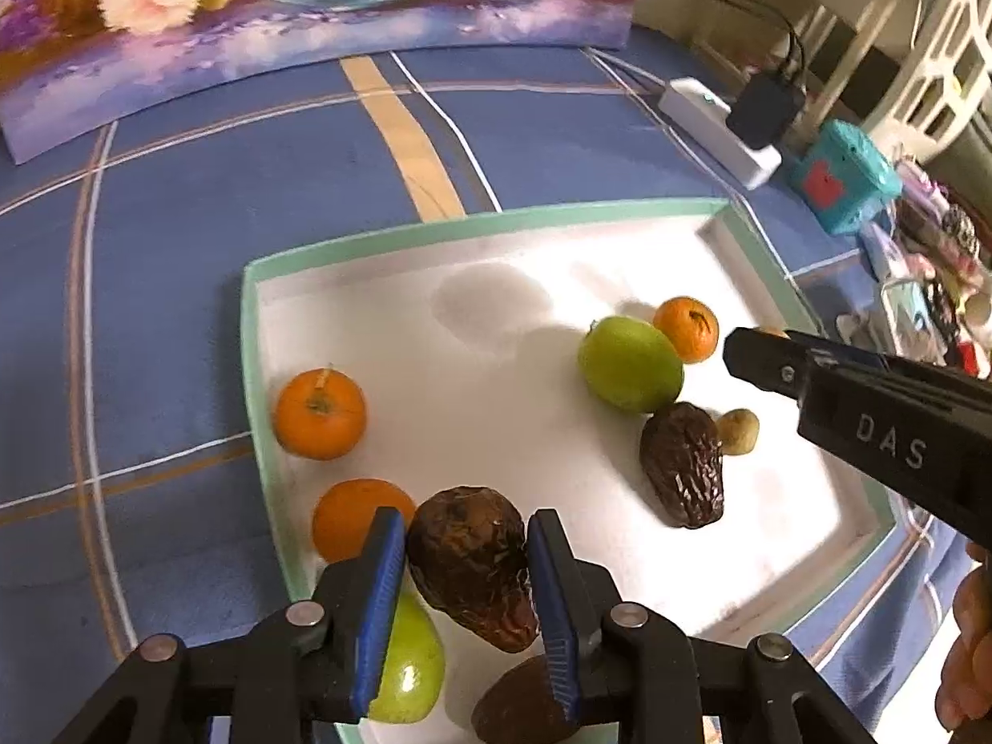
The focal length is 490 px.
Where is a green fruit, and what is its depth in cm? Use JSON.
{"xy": [627, 360], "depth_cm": 19.9}
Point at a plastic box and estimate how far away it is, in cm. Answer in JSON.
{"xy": [845, 179], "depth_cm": 29.4}
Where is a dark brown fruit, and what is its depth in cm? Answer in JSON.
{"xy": [467, 555], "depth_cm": 11.0}
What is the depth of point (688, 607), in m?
0.19
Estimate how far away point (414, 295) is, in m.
0.23
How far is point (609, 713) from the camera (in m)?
0.06
